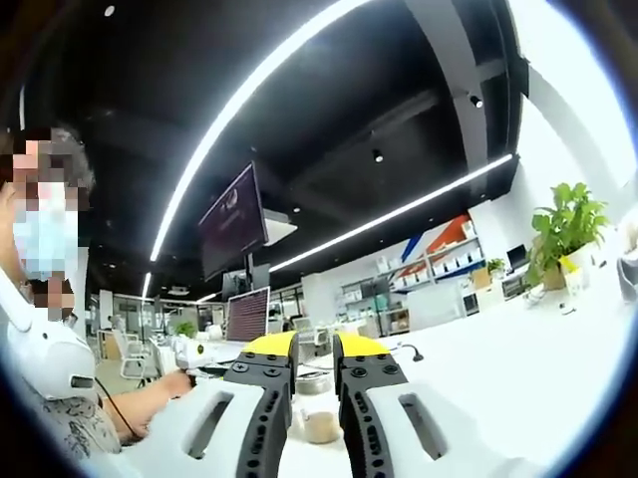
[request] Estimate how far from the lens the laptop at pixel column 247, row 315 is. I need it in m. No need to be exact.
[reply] 0.84
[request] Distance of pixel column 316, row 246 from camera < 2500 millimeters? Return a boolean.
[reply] False
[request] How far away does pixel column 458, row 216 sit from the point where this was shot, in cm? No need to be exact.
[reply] 480
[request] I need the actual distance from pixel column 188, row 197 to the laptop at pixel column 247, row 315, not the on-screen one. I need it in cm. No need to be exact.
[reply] 316
